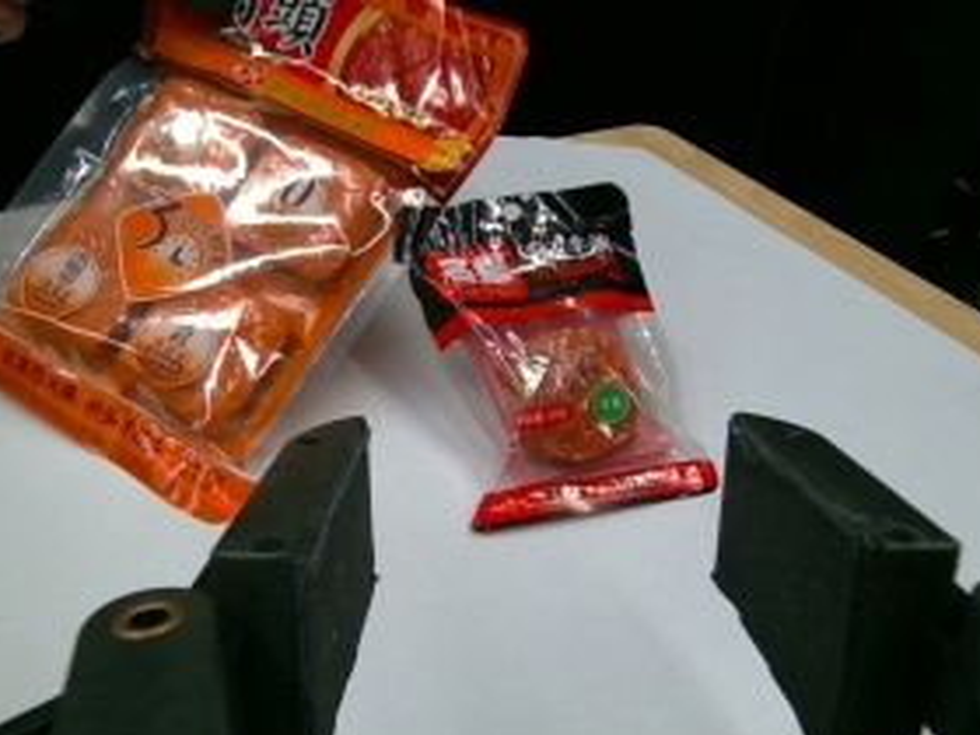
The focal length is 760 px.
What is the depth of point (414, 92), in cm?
34.5
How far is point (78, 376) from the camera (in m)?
0.333
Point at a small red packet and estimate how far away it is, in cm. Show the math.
Pixel: (558, 362)
Opposite edges: (516, 194), (598, 509)
Span in the image = sqrt((598 - 516)**2 + (509 - 194)**2) = 325 px
Actual span ~ 14.4 cm
Depth = focal length * actual span / span in the image = 760 * 14.4 / 325 = 33.7 cm
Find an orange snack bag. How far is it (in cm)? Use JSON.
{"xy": [187, 264], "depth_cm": 33.5}
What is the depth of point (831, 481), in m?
0.080
